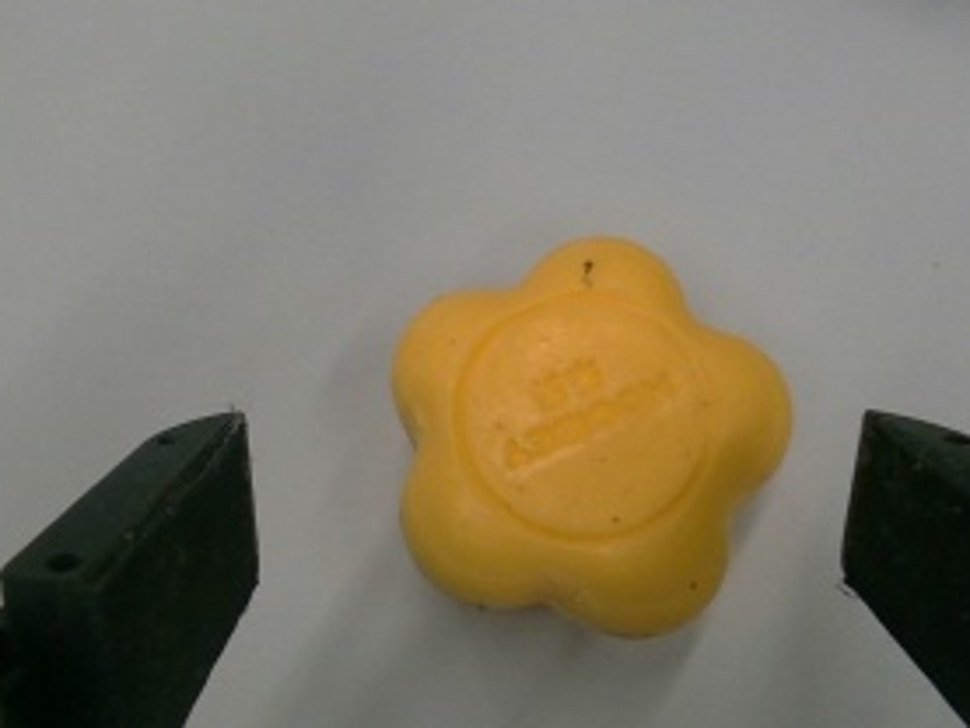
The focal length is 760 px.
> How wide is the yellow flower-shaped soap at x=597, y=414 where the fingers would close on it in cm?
6.1 centimetres wide.
